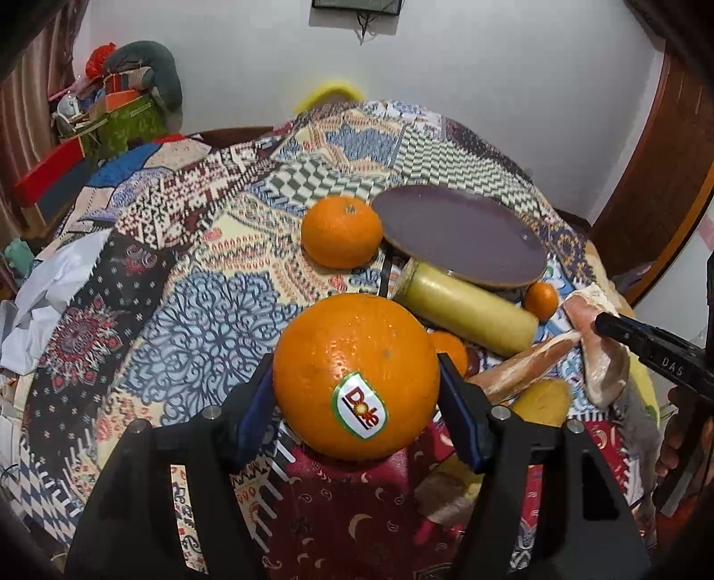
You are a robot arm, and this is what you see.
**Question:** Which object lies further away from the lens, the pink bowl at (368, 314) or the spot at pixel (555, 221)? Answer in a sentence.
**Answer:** I don't see the pink bowl anywhere in the frame.

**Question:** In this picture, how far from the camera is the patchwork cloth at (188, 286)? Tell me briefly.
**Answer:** About 15.8 centimeters.

